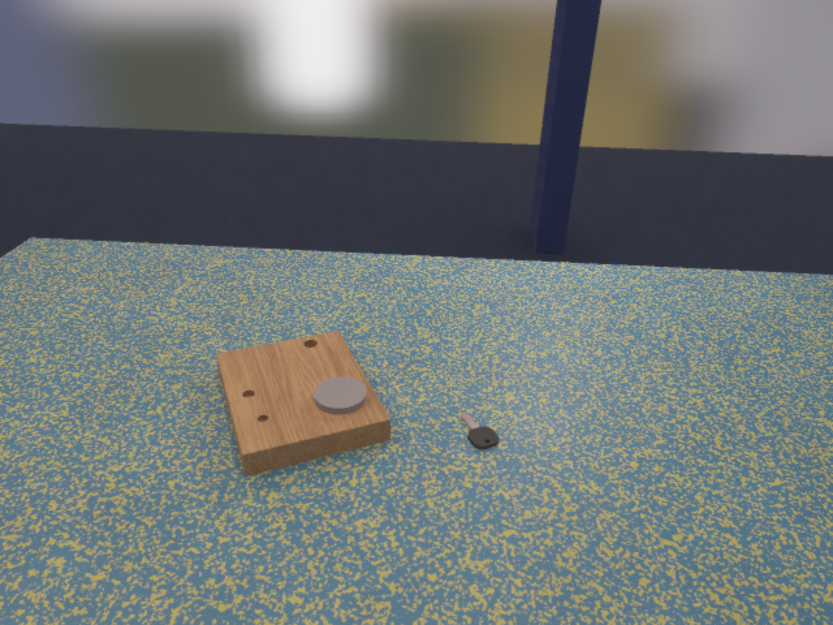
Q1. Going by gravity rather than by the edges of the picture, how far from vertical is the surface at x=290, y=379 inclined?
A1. 90°

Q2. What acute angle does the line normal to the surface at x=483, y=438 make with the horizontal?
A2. 89°

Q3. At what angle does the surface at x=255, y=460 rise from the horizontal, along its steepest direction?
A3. 90°

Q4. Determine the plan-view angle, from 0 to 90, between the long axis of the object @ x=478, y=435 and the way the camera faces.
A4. 26°

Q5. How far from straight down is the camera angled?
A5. 61°

